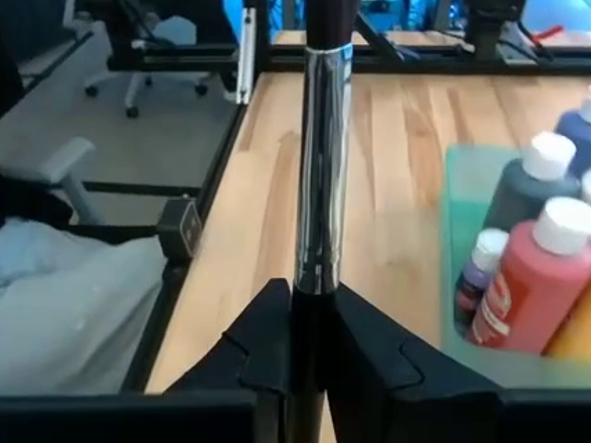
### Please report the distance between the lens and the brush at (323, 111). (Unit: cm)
7.5

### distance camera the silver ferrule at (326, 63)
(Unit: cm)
7.3

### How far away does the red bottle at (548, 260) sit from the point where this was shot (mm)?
263

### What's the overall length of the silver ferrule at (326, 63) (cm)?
4.4

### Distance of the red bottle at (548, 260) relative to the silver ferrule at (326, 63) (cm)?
24.8

